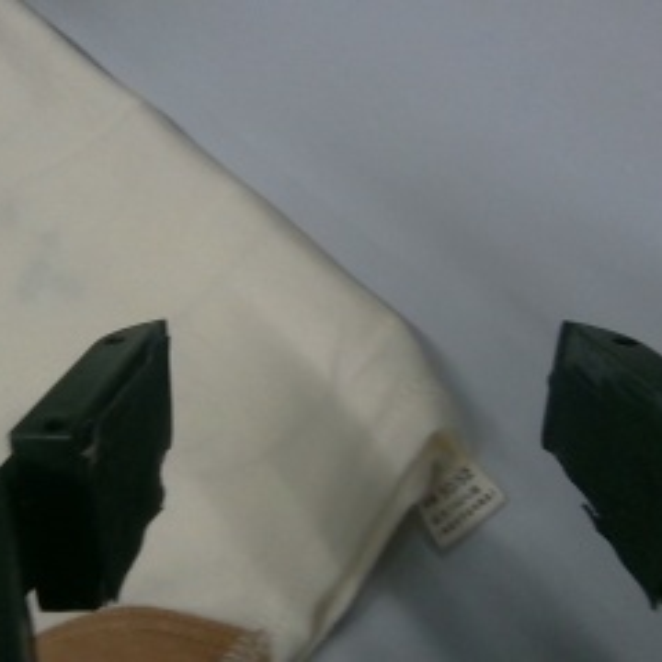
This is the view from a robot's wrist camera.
I'm about to grab the small white label. How wide is it? Tell me briefly. From the image, the width of the small white label is estimated at 0.012 m.
How long is the small white label, measured along its longest visible side? Tell me briefly. Lengthwise, the small white label comes in at around 0.018 m.
Can you tell how far the small white label is from the camera? Tell me briefly. Along the camera's viewing axis, the small white label is 0.135 m out.
